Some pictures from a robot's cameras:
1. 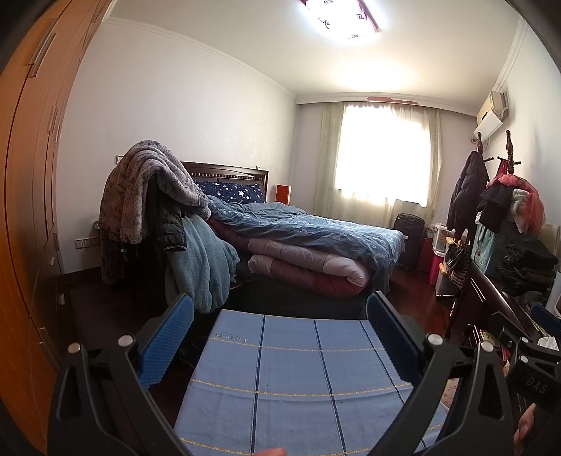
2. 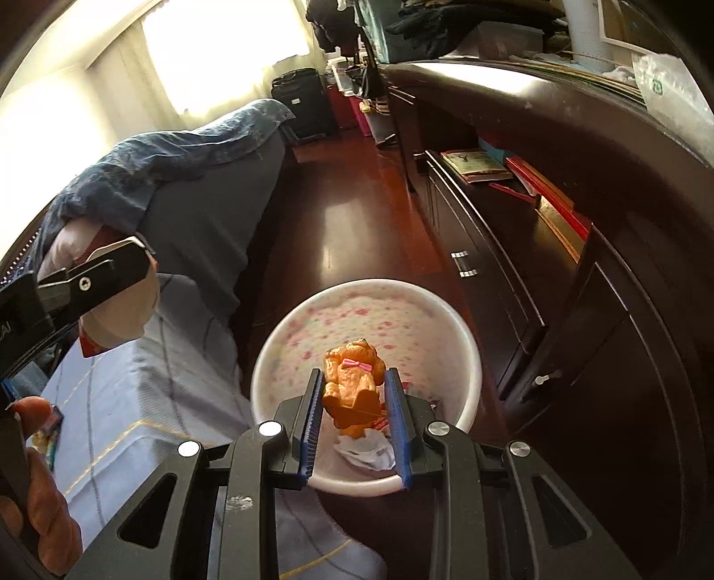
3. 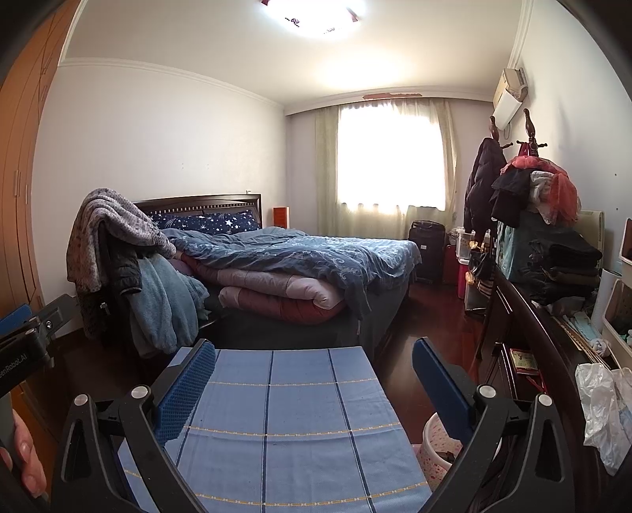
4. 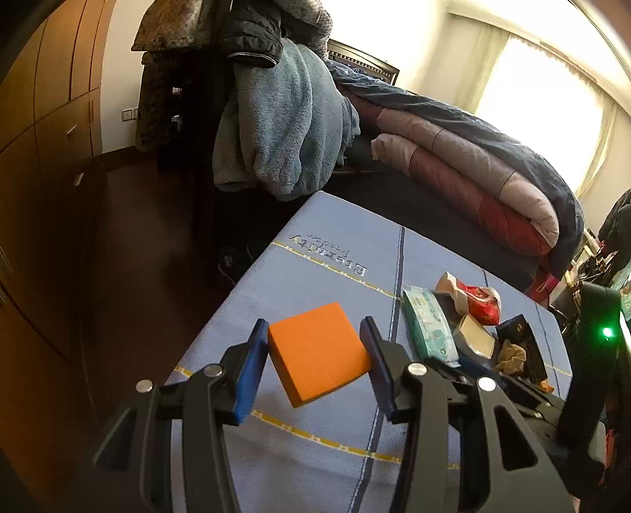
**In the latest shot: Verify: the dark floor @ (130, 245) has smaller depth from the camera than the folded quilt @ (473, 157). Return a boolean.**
false

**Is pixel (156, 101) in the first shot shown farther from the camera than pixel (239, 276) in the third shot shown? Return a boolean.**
true

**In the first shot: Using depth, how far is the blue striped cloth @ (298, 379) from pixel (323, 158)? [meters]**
3.48 m

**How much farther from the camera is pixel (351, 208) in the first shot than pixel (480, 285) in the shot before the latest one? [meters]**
1.66 m

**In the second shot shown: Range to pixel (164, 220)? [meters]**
0.53 m

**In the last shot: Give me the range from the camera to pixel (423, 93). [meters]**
2.48 m

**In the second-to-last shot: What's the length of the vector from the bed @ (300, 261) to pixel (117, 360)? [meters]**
1.52 m

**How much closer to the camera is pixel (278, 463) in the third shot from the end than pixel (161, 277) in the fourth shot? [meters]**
0.70 m

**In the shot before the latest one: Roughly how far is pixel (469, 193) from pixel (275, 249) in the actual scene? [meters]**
1.38 m

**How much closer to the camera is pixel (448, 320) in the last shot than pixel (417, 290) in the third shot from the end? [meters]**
0.04 m

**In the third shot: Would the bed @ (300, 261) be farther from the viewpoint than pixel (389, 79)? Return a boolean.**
false

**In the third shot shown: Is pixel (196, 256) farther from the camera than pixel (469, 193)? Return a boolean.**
false

